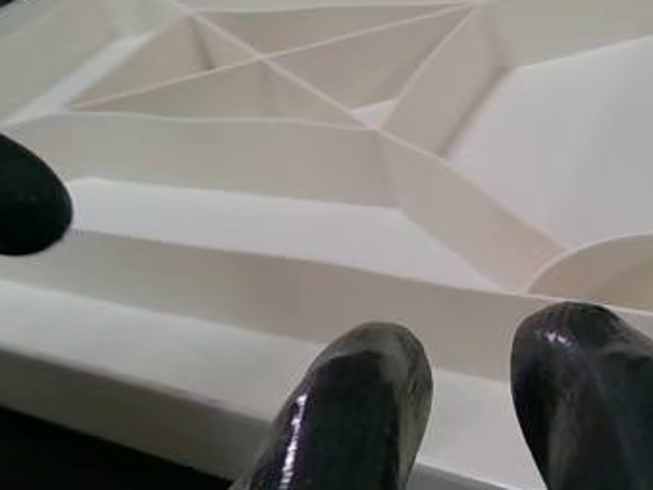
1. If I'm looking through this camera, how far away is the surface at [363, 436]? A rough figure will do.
7 cm
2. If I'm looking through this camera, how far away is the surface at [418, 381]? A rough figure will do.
9 cm
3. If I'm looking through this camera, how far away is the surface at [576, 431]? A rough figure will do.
7 cm
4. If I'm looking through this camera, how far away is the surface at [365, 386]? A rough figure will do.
8 cm
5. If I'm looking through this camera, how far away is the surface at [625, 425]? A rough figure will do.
7 cm
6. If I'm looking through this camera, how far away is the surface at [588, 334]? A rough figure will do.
8 cm
